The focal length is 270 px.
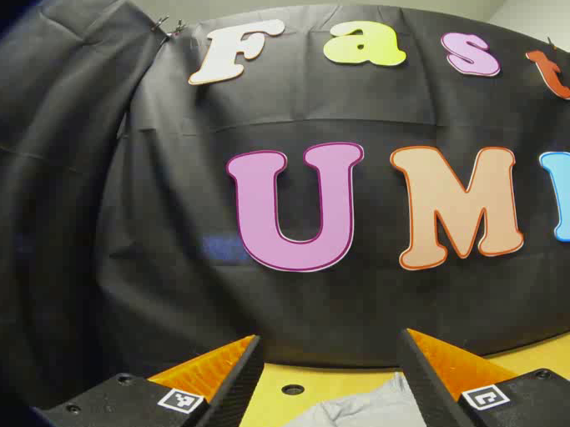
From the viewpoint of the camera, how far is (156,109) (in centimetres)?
68.5

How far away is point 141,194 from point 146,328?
1.343 feet

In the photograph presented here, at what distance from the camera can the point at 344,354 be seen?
22.43 inches

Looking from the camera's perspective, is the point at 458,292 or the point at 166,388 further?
the point at 458,292

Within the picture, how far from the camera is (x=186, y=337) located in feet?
2.049

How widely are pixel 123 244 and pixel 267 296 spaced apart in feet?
1.394

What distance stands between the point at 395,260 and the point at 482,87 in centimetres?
63.9

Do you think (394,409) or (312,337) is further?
(312,337)

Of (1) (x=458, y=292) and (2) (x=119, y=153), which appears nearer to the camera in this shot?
(1) (x=458, y=292)

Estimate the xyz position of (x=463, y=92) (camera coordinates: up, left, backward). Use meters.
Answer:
(0.393, -0.481, -0.553)

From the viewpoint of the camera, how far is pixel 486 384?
2.29 inches

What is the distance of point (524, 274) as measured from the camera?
1.416 feet

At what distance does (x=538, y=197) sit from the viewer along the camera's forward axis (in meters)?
0.450

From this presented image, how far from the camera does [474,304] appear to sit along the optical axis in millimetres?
482

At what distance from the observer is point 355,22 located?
0.666 metres

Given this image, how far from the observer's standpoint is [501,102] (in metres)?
0.521

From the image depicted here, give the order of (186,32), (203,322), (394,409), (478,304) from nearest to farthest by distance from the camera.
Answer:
(394,409), (478,304), (203,322), (186,32)

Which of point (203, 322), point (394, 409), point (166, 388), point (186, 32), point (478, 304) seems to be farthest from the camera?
point (186, 32)

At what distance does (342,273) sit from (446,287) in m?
0.256

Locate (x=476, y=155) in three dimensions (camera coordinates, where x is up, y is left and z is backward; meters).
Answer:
(0.169, -0.469, -0.524)

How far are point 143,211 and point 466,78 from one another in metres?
1.006

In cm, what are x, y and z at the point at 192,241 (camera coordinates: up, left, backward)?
(-7.8, 23.7, -64.7)

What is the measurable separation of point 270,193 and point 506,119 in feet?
2.280
